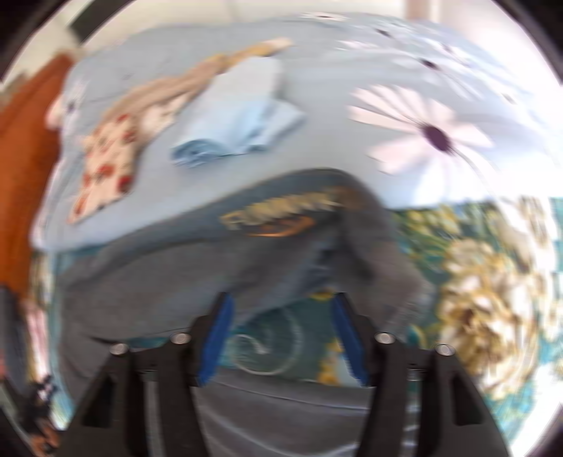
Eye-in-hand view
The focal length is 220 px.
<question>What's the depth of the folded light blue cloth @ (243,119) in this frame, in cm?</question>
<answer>21 centimeters</answer>
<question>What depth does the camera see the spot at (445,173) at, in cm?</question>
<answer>17 centimeters</answer>
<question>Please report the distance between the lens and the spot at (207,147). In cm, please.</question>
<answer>23 centimeters</answer>
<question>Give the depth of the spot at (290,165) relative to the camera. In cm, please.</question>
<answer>22 centimeters</answer>
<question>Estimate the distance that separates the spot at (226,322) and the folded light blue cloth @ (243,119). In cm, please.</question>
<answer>21 centimeters</answer>
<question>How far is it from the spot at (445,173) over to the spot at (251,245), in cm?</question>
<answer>22 centimeters</answer>
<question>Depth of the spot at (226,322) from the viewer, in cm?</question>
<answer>9 centimeters</answer>
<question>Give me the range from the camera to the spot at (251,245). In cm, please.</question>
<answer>22 centimeters</answer>
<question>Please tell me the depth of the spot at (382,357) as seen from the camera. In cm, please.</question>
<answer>6 centimeters</answer>
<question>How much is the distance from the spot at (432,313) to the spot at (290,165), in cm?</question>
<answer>21 centimeters</answer>
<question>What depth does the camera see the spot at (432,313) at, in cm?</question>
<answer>17 centimeters</answer>
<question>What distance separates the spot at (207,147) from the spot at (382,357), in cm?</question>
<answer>26 centimeters</answer>
